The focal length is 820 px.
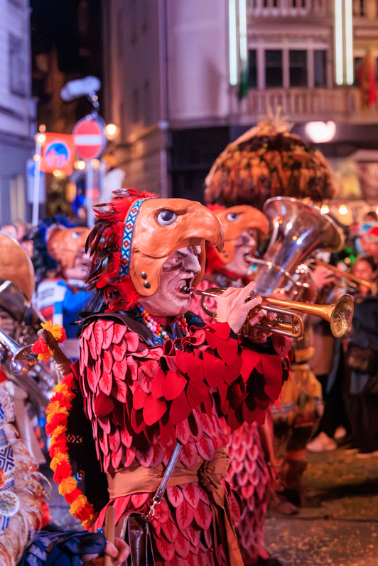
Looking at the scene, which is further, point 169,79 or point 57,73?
point 169,79

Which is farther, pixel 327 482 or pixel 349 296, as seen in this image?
pixel 327 482

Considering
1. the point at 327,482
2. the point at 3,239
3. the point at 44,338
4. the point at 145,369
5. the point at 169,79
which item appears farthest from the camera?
the point at 169,79

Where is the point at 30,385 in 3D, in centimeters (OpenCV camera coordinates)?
(-110, 71, 565)

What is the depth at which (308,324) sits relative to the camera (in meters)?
5.80

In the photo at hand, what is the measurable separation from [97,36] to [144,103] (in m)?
5.09

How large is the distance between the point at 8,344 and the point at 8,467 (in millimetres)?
1478

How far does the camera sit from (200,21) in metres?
10.6

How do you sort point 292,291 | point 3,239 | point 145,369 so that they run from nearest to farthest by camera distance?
point 3,239
point 145,369
point 292,291

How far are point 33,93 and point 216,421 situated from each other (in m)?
5.10

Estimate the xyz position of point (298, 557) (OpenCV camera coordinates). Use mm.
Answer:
(632, 1584, 4672)

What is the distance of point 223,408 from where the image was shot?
8.97 ft

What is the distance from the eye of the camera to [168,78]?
38.5 ft

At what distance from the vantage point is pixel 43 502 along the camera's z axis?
2.22 m

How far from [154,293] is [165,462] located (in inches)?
22.6

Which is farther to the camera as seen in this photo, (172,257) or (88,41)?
(88,41)

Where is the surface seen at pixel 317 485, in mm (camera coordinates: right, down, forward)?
(971, 1536, 6161)

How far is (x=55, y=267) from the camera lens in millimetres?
7178

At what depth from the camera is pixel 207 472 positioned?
2835 millimetres

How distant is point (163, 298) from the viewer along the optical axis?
2874mm

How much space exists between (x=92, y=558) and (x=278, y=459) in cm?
351

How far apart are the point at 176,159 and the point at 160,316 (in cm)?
1135

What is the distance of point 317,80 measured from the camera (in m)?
14.4
